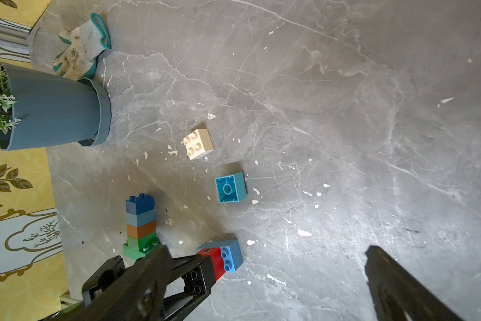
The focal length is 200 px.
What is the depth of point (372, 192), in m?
0.209
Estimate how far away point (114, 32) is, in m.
0.399
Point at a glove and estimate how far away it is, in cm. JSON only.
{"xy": [88, 38], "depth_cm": 40.8}
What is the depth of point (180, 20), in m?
0.320
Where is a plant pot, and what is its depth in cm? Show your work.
Location: (62, 108)
Endpoints: (50, 145), (58, 76)
Apparent span = √((58 - 50)² + (145 - 76)²) = 69 px
Physical span ≈ 11.9 cm
Distance from the camera = focal length × physical span / apparent span = 200 × 11.9 / 69 = 34.5 cm
